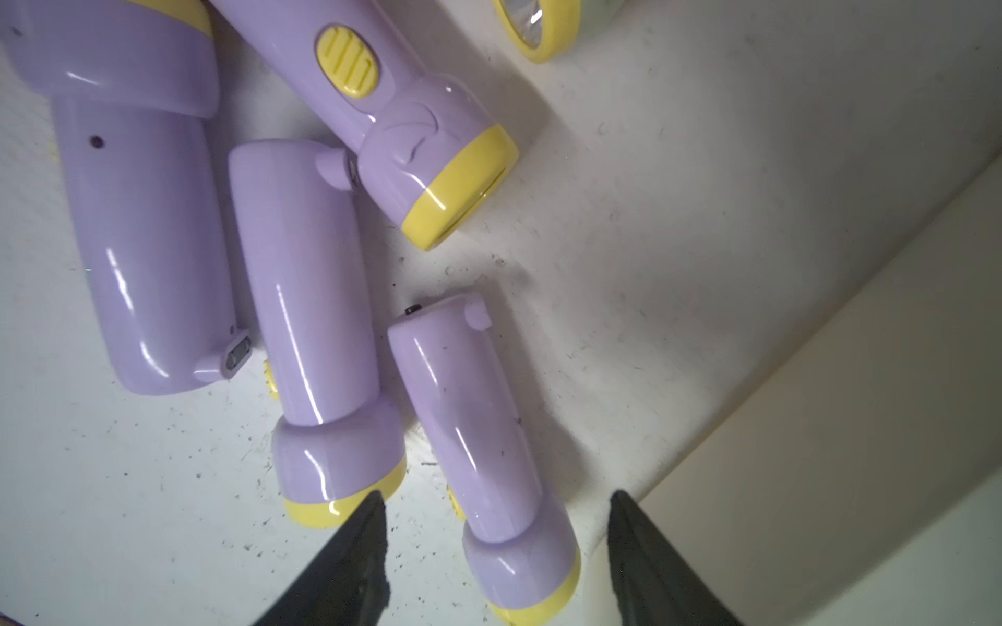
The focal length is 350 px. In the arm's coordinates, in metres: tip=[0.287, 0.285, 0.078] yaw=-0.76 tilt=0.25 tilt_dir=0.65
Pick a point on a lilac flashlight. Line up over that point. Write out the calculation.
Lilac flashlight: at (477, 422)
Where the gripper would land: (496, 439)
Error right in the image ≈ -0.007 m
Error up in the image ≈ 0.007 m
Image right, in the arm's axes = (cos(yaw), sin(yaw)) = (cos(-0.76), sin(-0.76)) = (0.725, -0.689)
Image up, in the arm's axes = (-sin(yaw), cos(yaw)) = (0.689, 0.725)
Move = error right × image right + error up × image up = -0.007 × (0.725, -0.689) + 0.007 × (0.689, 0.725) = (0.000, 0.010) m
Target = tip + move = (0.287, 0.285) + (0.000, 0.010) = (0.287, 0.295) m
Distance to move = √(0.000² + 0.010²) = 0.010 m
Lined up to begin with (within 0.02 m)? 0.010 < 0.02, so yes
